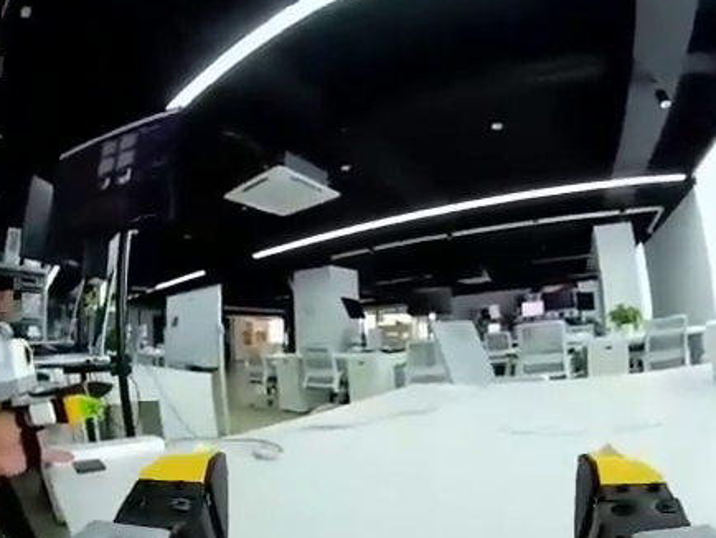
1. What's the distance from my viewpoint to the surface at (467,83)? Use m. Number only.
2.334
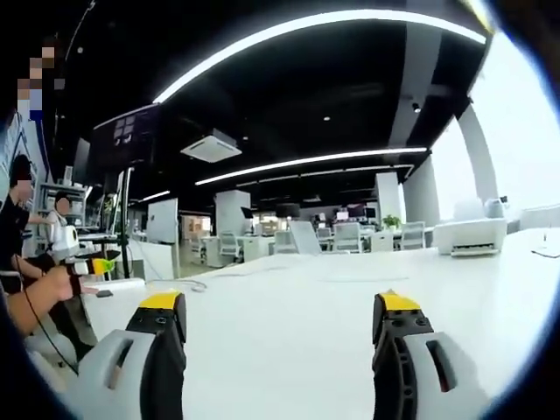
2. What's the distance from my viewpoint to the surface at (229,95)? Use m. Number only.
2.186
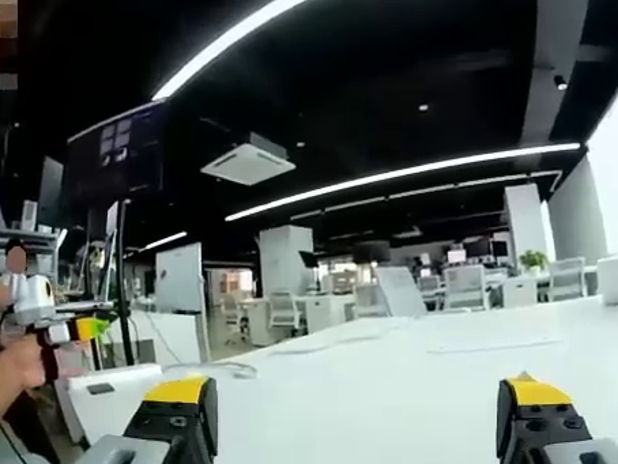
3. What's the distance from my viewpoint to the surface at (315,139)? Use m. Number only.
3.488
